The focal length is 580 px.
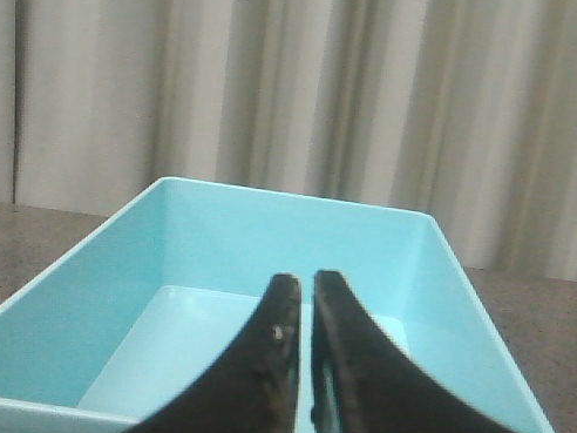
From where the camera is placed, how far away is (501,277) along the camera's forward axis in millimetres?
691

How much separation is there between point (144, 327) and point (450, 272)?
0.232 meters

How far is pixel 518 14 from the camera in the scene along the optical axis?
626mm

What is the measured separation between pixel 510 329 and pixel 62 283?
1.391 feet

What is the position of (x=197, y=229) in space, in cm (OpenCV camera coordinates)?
(-7.9, 1.1, 50.9)

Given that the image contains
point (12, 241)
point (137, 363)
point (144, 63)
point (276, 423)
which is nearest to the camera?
point (276, 423)

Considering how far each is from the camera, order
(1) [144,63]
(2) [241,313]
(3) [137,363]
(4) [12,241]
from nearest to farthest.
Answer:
(3) [137,363] → (2) [241,313] → (4) [12,241] → (1) [144,63]

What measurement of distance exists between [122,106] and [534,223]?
509 millimetres

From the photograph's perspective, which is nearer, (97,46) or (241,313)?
(241,313)

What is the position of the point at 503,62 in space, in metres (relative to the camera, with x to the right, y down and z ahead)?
(0.245, -0.175, 0.644)

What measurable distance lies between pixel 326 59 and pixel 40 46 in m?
0.311

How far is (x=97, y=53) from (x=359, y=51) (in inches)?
11.40

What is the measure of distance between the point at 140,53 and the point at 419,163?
0.346 meters

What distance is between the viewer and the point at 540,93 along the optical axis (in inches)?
26.06

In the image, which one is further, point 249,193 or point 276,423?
point 249,193

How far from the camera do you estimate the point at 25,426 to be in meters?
0.214

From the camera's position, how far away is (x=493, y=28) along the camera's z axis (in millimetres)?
642

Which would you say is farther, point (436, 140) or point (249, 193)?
point (436, 140)

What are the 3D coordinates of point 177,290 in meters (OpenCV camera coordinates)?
(-0.097, 0.065, 0.518)

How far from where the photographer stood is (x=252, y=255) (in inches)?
20.24

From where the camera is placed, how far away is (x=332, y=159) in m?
0.688

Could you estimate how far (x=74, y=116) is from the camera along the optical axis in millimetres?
645

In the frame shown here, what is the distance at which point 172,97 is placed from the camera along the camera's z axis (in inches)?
26.24
